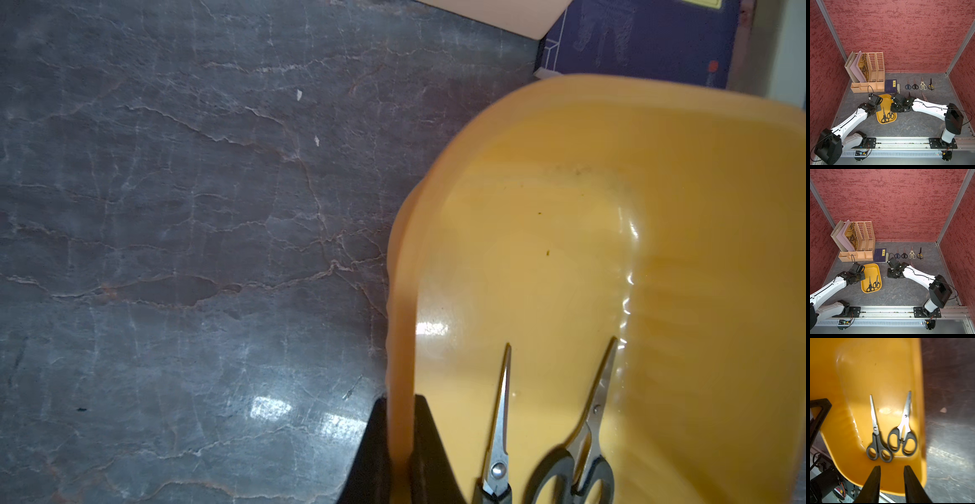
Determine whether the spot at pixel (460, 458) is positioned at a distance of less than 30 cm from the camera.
yes

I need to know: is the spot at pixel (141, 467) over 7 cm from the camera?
yes

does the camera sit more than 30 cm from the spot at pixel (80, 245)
no

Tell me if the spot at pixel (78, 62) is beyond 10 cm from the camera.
yes

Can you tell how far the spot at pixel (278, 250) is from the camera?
17.1 cm

